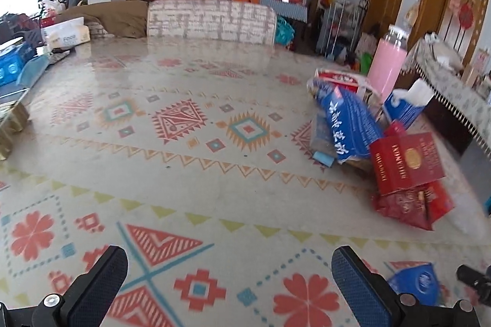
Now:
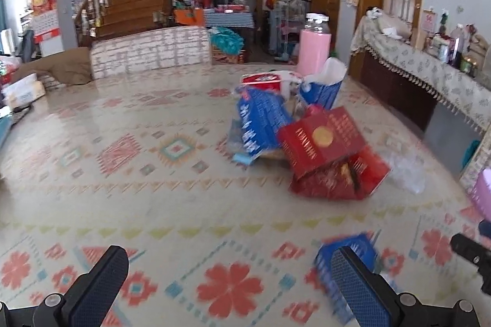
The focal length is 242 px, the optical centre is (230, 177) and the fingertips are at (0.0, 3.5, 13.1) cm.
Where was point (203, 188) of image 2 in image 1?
[281, 182]
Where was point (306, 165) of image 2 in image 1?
[396, 184]
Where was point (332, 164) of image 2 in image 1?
[414, 188]
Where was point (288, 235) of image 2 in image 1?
[363, 252]
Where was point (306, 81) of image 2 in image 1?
[396, 96]
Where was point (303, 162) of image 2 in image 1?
[394, 179]
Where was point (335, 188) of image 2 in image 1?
[410, 213]
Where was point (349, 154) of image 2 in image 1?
[429, 182]
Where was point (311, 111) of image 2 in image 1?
[395, 128]
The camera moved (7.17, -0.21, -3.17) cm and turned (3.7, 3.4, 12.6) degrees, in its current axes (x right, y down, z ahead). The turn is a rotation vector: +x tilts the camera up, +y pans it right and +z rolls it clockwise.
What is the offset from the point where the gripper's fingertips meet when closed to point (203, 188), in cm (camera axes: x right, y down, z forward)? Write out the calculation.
In image 1: (281, 182)
Lens distortion: small
Corrected for the turn = (281, 182) rotated by (-3.7, -3.4, -12.6) degrees = (268, 188)
Parallax in x = 268 - 203 = 65 px
Pixels from centre = 268 - 230 = 38 px
Depth = (focal length * move right - pixels from centre * move ahead) / parallax = (242 * 7.17 - 38 * (-3.17)) / 65 = (1735.14 - (-120.46)) / 65 = 1855.6 / 65 = 28.5 cm
Right of the camera = (x - centre x) * depth / focal length = (203 - 230) * 28.5 / 242 = -3.2 cm
Down from the camera = (y - centre y) * depth / focal length = (188 - 177) * 28.5 / 242 = 1.3 cm
From the fingertips = (right, down, depth) - fingertips = (-3.2, 1.3, 28.5) - (0.0, 3.5, 13.1) = (-3.2, -2.2, 15.4) cm
Would the fingertips close on that exact spot? no
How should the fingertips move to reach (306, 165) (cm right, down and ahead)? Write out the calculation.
In image 1: (396, 184)
Lens distortion: too large to triangulate
Depth by eye: about 23.4 cm
Right of the camera: about 7.7 cm
Down from the camera: about -1.2 cm
From the fingertips = (right, down, depth) - fingertips = (7.7, -1.2, 23.4) - (0.0, 3.5, 13.1) = (7.7, -4.7, 10.3) cm
Would the fingertips close on that exact spot? no
